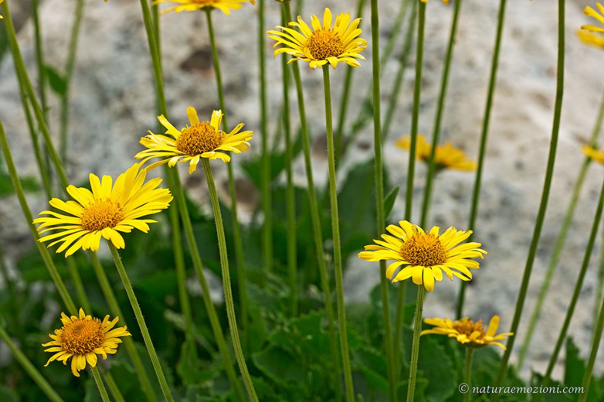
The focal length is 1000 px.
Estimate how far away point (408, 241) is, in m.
0.342
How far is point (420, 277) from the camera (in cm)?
32.6
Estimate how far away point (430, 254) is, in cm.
33.9
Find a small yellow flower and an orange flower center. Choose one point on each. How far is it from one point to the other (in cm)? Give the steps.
Small yellow flower: pixel (103, 211), depth ≈ 34.3 cm
Orange flower center: pixel (423, 250), depth ≈ 33.8 cm
Difference across the image ≈ 10.9 cm
Depth difference = 34.3 - 33.8 = 0.5 cm
Straight-line distance = √(difference across the image² + depth difference²) = √(10.9² + 0.5²) = 10.9 cm
